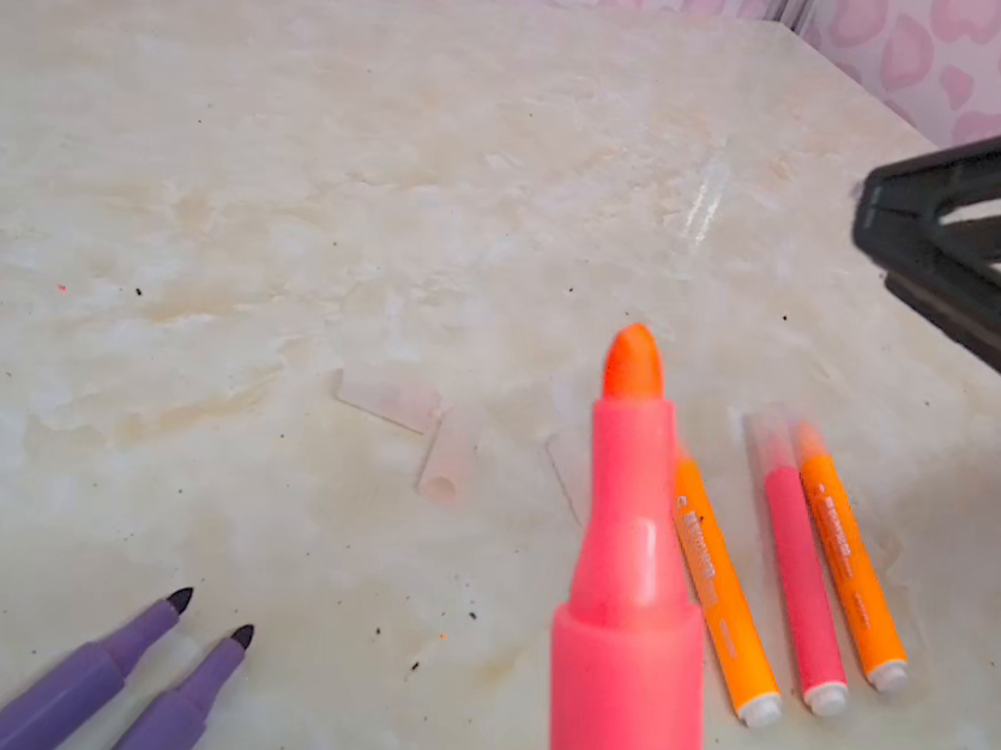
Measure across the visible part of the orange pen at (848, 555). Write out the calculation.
Physical span: about 12.2 cm
Opposite edges: (802, 417), (893, 690)
Span in the image = sqrt((893 - 802)^2 + (690 - 417)^2) = 288 px
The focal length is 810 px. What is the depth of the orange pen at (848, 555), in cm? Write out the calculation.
Depth = focal length * physical span / span in the image = 810 * 12.2 / 288 = 34.3 cm
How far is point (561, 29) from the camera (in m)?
0.631
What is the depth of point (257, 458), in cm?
27.4
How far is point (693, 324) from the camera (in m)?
0.412
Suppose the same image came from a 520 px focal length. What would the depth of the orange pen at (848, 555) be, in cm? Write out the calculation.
Depth = focal length * physical span / span in the image = 520 * 12.2 / 288 = 22.0 cm
